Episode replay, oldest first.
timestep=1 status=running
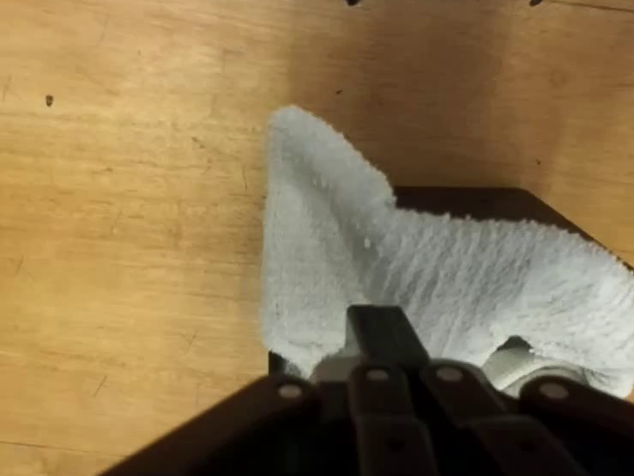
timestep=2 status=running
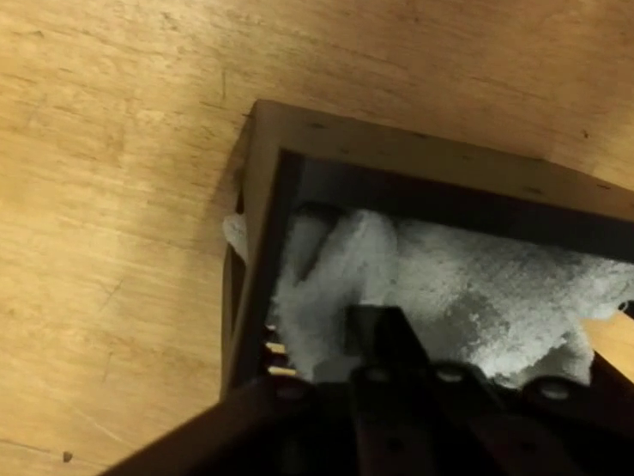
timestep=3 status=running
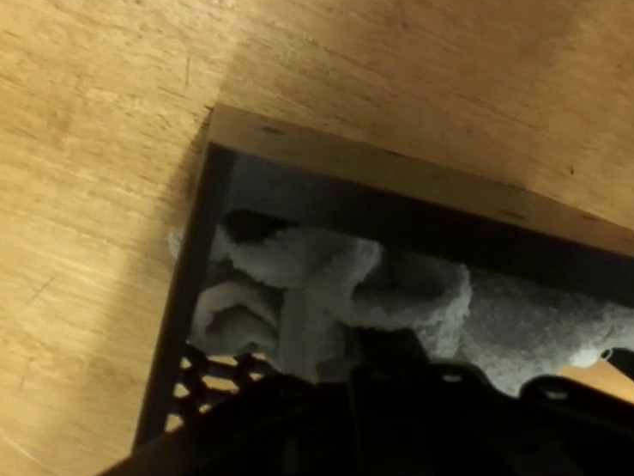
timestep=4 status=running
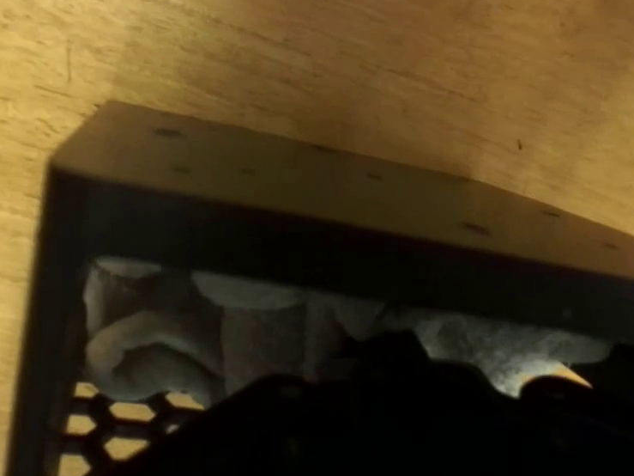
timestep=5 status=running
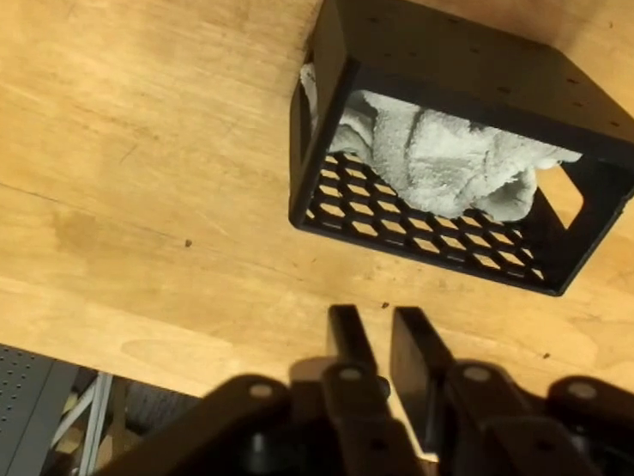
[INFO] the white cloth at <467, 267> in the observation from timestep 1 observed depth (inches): 6.9
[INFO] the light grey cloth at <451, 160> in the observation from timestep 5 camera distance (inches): 12.2
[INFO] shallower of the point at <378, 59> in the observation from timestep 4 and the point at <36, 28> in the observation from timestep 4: point at <36, 28> in the observation from timestep 4
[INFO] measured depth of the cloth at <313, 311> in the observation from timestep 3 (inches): 6.7
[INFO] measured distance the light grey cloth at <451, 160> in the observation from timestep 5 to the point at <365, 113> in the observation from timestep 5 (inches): 2.1
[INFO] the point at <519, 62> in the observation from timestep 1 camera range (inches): 13.2
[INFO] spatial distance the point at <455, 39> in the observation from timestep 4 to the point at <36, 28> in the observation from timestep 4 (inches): 5.4
